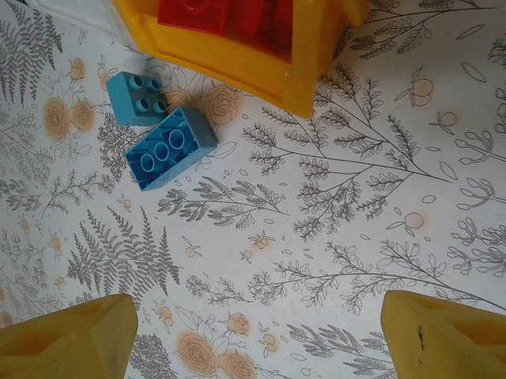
> Quick one: in the image, is the orange-yellow container at pixel (x=283, y=80) right of the blue brick at pixel (x=182, y=140) or left of it?
right
> If the robot picked up the orange-yellow container at pixel (x=283, y=80) and carried it over to the blue brick at pixel (x=182, y=140), would it move up or down in the image?
down
> Can you tell me if the blue brick at pixel (x=182, y=140) is too wide for a gripper that opens to 0.01 metres? Reply YES or NO.
YES
